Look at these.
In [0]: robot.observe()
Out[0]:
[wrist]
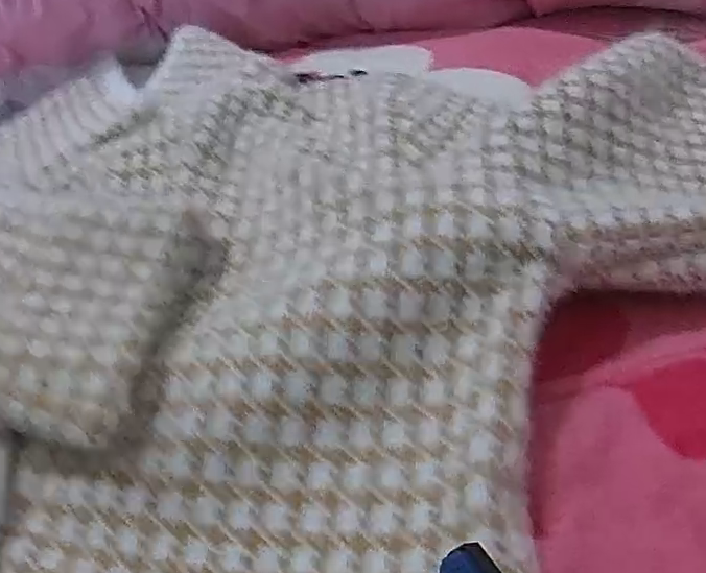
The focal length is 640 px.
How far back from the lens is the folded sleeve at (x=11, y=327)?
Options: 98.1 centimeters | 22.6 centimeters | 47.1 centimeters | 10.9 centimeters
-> 22.6 centimeters
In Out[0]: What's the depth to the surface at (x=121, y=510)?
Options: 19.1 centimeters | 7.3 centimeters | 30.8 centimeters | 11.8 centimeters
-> 19.1 centimeters
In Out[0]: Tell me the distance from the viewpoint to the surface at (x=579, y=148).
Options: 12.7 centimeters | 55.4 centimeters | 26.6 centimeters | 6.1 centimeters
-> 26.6 centimeters
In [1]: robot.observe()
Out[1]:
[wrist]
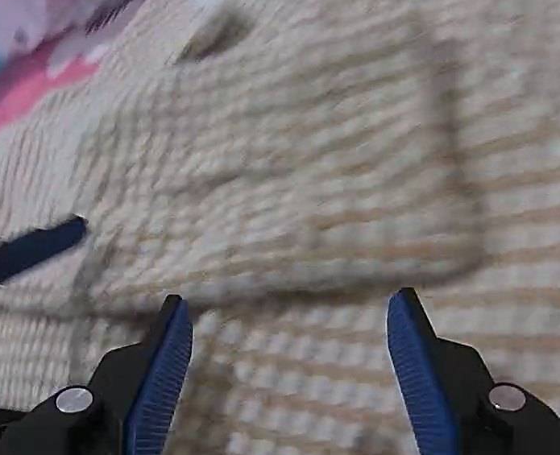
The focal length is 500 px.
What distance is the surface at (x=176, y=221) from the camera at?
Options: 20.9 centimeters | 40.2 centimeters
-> 20.9 centimeters
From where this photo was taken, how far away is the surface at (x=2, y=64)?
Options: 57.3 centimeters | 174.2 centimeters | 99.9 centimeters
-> 57.3 centimeters
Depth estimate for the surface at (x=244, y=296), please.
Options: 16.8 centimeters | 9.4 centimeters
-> 16.8 centimeters
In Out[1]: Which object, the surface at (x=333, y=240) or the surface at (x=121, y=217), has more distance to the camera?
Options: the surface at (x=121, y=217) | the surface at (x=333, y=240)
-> the surface at (x=121, y=217)
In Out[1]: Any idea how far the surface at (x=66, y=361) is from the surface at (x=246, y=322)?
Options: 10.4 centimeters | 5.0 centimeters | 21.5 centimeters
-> 10.4 centimeters
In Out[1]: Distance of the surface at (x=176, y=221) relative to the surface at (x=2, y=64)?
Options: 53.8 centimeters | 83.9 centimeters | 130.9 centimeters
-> 53.8 centimeters
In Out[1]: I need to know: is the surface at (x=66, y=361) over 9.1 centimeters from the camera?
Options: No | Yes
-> Yes
